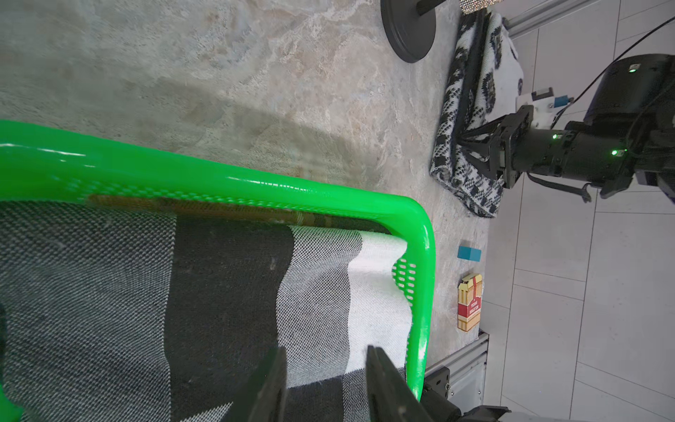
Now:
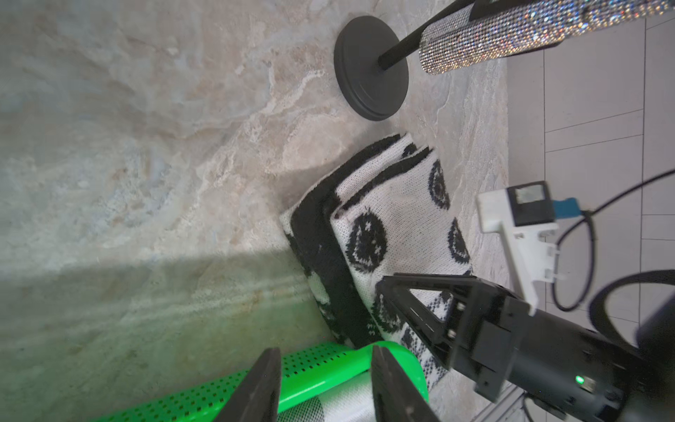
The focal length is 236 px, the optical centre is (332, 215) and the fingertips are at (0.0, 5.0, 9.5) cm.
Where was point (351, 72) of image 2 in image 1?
[395, 8]
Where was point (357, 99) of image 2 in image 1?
[396, 34]
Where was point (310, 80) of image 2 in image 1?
[361, 4]
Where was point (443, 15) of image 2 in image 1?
out of view
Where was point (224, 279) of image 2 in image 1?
[277, 145]
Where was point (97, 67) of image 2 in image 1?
out of view
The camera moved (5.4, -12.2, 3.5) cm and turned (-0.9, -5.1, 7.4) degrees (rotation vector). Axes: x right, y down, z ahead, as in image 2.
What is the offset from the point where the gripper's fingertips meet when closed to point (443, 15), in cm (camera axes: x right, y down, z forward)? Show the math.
Match in image 1: out of view, so can't triangulate
Estimated depth ≈ 20.8 cm
Right of the camera ≈ 9.8 cm
Down from the camera ≈ -16.5 cm
From the fingertips = (right, down, depth) - fingertips = (9.8, -16.5, 20.8) - (0.0, 5.0, 9.5) = (9.8, -21.5, 11.3) cm
Is that point where the fingertips would close? no
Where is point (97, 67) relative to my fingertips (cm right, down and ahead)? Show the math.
Match in image 1: out of view, so can't triangulate
Estimated depth ≈ 16.9 cm
Right of the camera ≈ -16.9 cm
Down from the camera ≈ -10.0 cm
From the fingertips = (right, down, depth) - fingertips = (-16.9, -10.0, 16.9) - (0.0, 5.0, 9.5) = (-16.9, -15.0, 7.4) cm
Is that point where the fingertips would close? no
